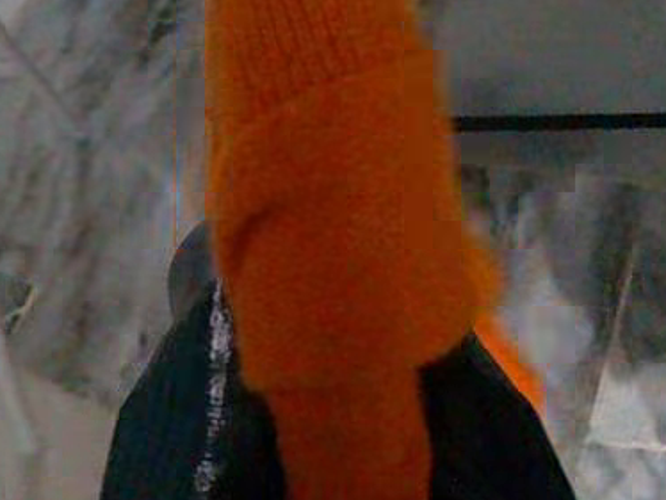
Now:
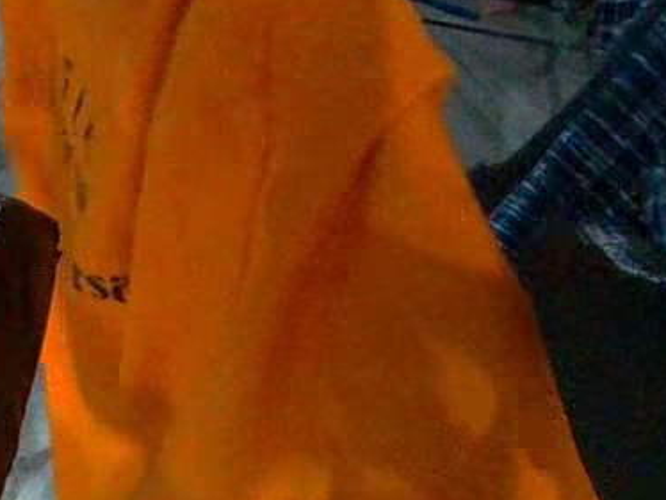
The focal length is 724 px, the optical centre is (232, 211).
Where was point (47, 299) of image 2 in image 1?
on the gripper
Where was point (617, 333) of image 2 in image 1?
on the gripper
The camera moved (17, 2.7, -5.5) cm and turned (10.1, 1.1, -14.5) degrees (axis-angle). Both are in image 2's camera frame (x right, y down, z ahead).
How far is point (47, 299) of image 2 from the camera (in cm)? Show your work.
In image 1: it moves with the camera, so can't triangulate
Estimated depth ≈ 9.8 cm
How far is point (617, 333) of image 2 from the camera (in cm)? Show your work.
In image 1: it moves with the camera, so can't triangulate
Estimated depth ≈ 7.8 cm
